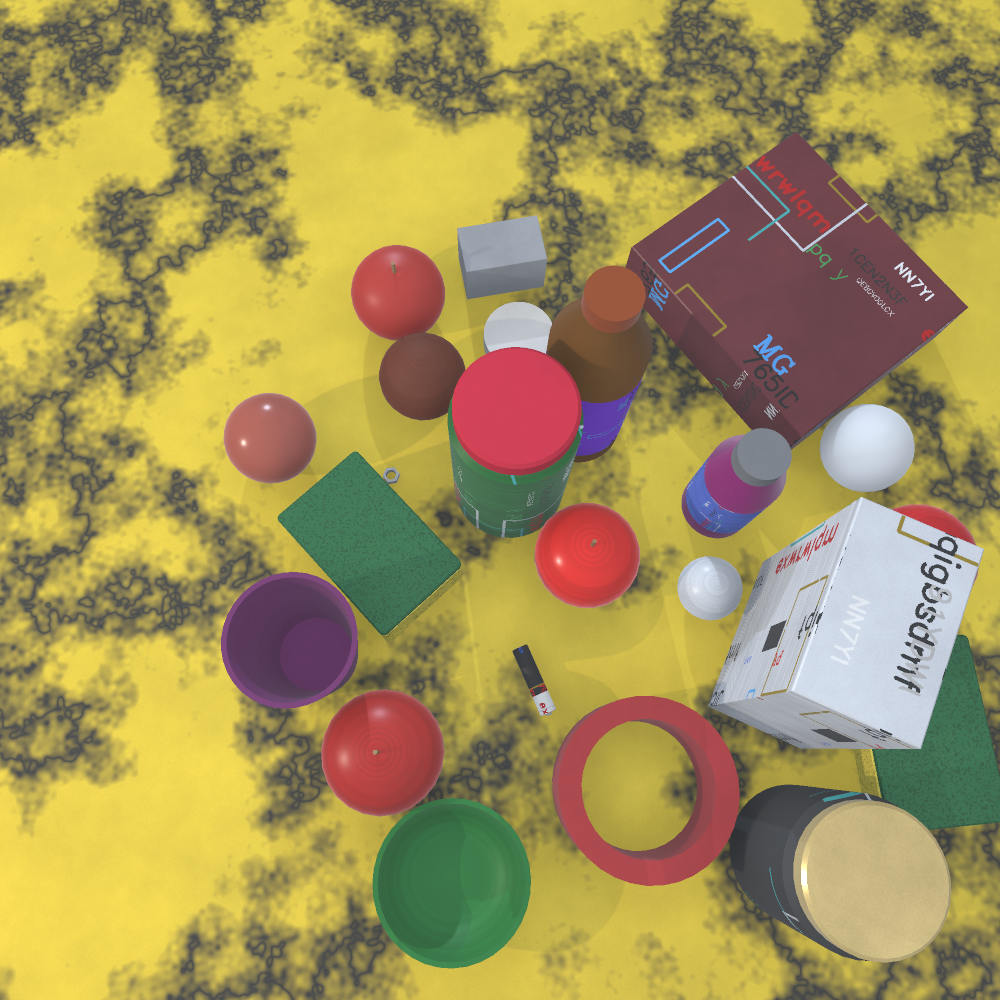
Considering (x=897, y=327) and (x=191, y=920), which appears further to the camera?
(x=897, y=327)

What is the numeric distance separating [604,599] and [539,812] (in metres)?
0.136

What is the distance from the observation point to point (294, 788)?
1.820 ft

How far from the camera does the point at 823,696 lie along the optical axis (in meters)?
0.415

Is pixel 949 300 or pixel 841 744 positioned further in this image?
pixel 949 300

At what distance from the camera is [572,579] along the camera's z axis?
1.766ft

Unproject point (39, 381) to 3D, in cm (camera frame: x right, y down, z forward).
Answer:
(-31.3, -8.1, 62.1)

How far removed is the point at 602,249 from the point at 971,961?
509 mm

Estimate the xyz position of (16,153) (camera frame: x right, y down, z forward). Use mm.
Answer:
(-353, -253, 667)

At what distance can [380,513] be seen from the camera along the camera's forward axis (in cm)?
55.9

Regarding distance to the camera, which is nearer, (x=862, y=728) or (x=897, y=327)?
(x=862, y=728)

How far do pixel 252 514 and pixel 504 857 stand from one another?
26.7 centimetres

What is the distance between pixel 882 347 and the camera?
0.586 m

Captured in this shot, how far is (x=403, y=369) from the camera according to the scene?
57.0 cm

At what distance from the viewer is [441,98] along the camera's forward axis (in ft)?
2.250

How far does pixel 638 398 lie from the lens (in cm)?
62.5

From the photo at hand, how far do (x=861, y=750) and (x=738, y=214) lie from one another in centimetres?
35.2

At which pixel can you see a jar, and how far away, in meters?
(842, 870), 0.431 meters
